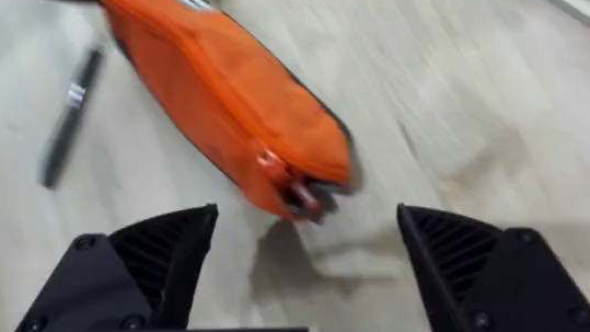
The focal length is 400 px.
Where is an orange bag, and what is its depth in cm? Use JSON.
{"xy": [246, 113], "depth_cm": 22.1}
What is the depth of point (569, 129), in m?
0.264
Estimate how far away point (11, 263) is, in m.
0.360
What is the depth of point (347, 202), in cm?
29.4
